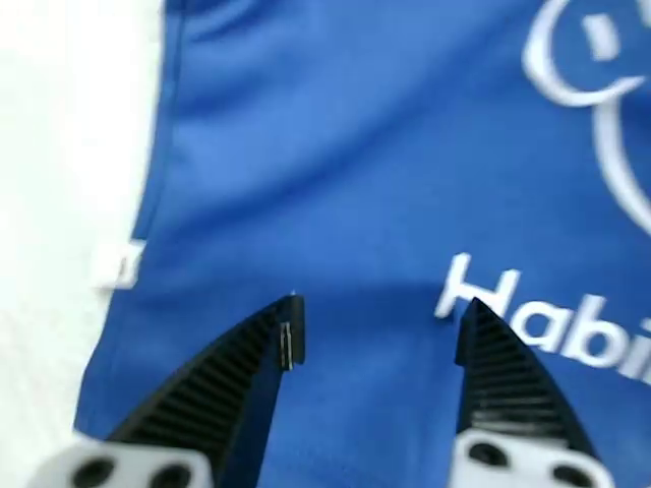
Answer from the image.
Please identify which of the point at 479,323 and the small white tag @ 120,266 is nearest the camera.
1: the small white tag @ 120,266 2: the point at 479,323
2: the point at 479,323
Please identify which of the point at 292,56 and the point at 169,440 is nearest the camera.
1: the point at 169,440 2: the point at 292,56
1: the point at 169,440
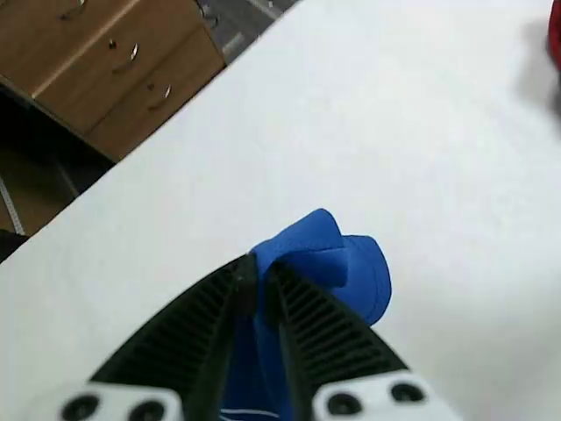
Please identify which of the point at 491,374 and the point at 79,331 is nearest the camera.
1: the point at 491,374 2: the point at 79,331
1: the point at 491,374
Please identify which of the point at 301,14 and the point at 188,387 is nearest the camera.
1: the point at 301,14 2: the point at 188,387
2: the point at 188,387
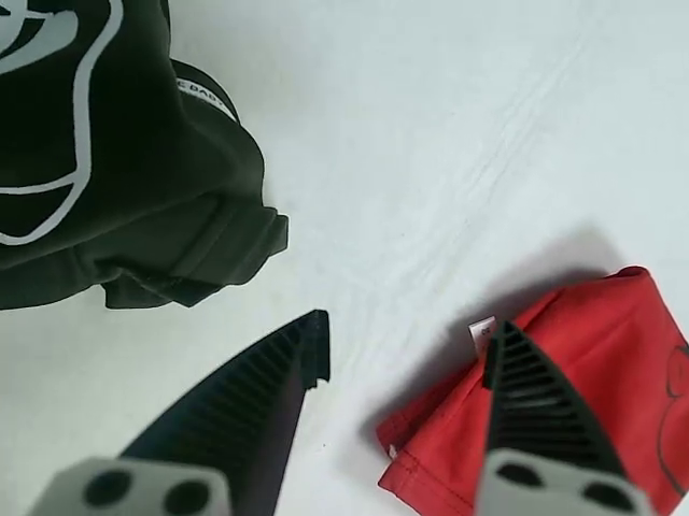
Please identify which of the point at 426,17 and the point at 671,147 is nearest the camera.
1: the point at 426,17 2: the point at 671,147
1: the point at 426,17
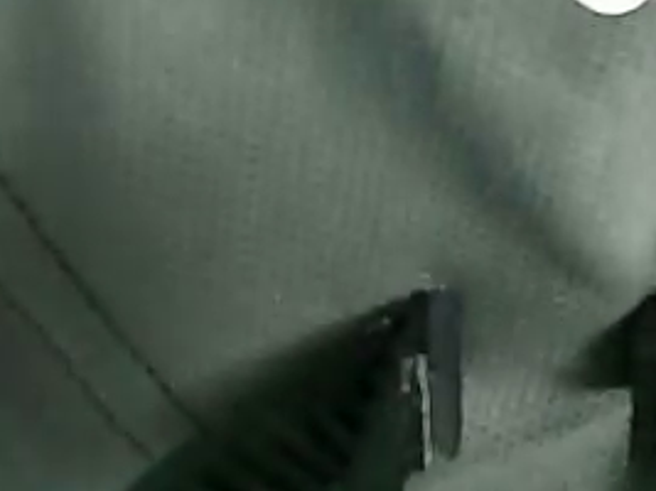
Please identify which of the point at 197,6 and the point at 246,389 is nearest the camera.
1: the point at 246,389 2: the point at 197,6
2: the point at 197,6
